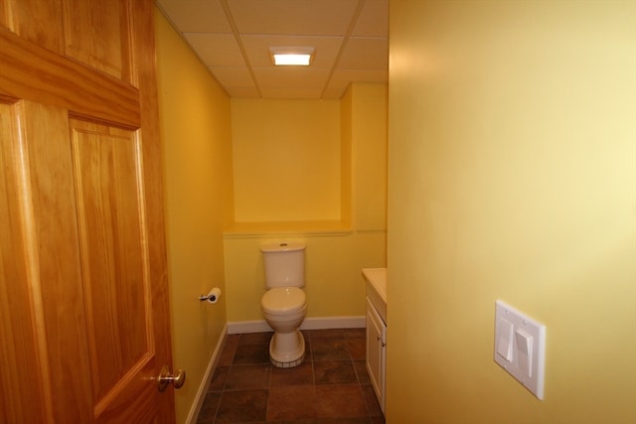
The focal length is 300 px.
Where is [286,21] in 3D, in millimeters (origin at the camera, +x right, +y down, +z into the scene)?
(-167, -1016, 1572)

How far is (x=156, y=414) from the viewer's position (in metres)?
0.87

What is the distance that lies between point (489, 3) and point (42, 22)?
85 cm

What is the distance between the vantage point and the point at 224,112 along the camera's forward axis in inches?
109

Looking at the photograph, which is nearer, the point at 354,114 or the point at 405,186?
the point at 405,186

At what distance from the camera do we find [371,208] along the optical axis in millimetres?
2754

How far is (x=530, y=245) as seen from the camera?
0.52m

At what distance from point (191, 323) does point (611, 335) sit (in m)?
1.92

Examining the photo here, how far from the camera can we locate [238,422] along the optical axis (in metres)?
1.83

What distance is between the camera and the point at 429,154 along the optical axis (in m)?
0.87

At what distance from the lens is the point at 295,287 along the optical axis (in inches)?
105

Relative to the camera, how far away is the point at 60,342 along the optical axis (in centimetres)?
56

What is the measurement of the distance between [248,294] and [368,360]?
1.30 metres

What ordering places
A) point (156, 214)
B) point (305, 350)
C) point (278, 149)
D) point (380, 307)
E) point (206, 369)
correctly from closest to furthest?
point (156, 214)
point (380, 307)
point (206, 369)
point (305, 350)
point (278, 149)

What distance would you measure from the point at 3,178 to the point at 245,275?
2.43m

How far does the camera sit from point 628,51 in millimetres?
364

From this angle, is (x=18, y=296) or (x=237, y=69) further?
(x=237, y=69)

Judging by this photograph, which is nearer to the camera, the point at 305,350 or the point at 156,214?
the point at 156,214

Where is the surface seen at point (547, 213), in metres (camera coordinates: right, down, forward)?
(0.37, 0.00, 0.48)

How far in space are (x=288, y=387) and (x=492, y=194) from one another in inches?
82.1

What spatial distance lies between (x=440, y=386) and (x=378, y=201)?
2.00 m

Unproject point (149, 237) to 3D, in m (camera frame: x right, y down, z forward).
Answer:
(-0.49, 0.08, 0.86)

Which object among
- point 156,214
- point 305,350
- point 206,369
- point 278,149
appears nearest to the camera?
point 156,214
